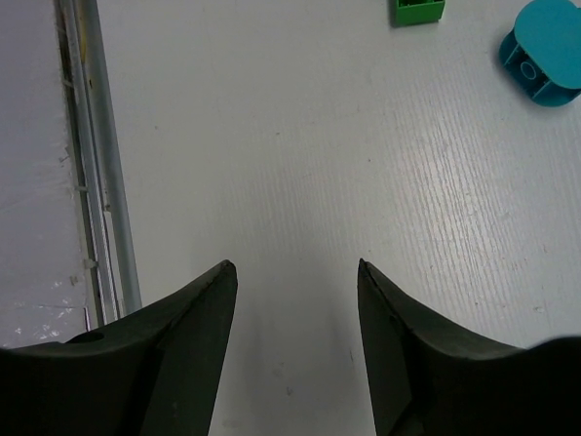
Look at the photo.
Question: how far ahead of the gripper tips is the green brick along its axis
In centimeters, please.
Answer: 19.7

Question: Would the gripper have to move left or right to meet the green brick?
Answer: right

